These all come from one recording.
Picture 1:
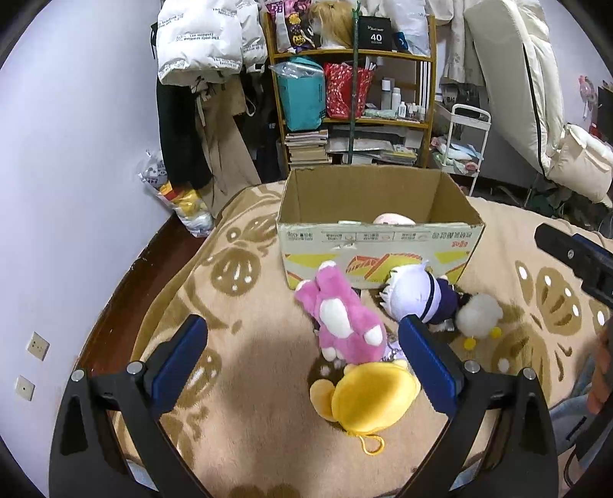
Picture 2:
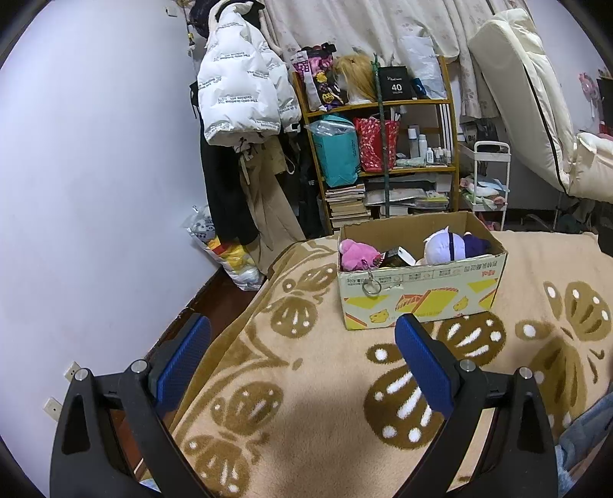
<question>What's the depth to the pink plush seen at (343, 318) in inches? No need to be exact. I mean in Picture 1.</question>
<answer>The pink plush seen at (343, 318) sits about 8 inches away.</answer>
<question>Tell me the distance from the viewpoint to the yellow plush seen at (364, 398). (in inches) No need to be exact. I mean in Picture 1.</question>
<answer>Depth: 7 inches.</answer>
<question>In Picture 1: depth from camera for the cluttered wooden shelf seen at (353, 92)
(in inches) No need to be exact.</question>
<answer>Looks like 30 inches.</answer>
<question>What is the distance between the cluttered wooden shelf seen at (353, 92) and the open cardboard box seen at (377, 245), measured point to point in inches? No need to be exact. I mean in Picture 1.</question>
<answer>About 32 inches.</answer>
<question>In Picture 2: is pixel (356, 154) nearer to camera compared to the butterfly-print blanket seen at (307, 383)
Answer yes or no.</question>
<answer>No</answer>
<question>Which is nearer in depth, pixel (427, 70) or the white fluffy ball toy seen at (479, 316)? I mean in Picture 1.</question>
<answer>The white fluffy ball toy seen at (479, 316) sits closer.</answer>
